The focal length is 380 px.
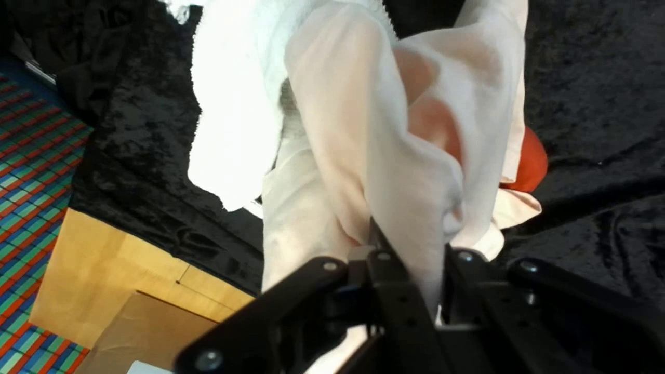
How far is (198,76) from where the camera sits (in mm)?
290

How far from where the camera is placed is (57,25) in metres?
1.21

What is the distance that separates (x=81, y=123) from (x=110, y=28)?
1.086ft

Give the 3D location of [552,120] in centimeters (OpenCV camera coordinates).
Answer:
(18.1, -5.8, 31.7)

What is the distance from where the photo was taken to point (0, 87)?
1167 mm

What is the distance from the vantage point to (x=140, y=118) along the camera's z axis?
35.6 cm

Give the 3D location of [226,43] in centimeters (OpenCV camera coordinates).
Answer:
(-7.6, -10.2, 26.7)

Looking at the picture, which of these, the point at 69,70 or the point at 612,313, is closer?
the point at 612,313

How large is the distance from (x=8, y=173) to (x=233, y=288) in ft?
2.94

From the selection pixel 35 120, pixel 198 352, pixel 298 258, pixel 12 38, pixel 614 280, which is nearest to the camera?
pixel 198 352

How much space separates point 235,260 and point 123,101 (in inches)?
7.84

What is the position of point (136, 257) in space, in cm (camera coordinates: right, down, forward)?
(-23.8, 8.2, 45.7)

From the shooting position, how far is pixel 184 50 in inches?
12.56

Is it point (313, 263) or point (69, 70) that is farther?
point (69, 70)

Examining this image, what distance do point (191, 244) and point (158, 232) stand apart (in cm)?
3.8

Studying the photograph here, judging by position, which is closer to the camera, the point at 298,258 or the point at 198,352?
the point at 198,352

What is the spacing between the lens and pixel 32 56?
1.28 metres

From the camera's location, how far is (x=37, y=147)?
3.579 ft

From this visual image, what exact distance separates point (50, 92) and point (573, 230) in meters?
1.54

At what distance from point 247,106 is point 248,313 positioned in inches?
8.41

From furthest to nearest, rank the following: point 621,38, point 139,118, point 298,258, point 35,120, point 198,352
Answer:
point 35,120 → point 139,118 → point 621,38 → point 298,258 → point 198,352

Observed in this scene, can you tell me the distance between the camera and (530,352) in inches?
3.02

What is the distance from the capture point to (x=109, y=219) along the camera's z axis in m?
0.42
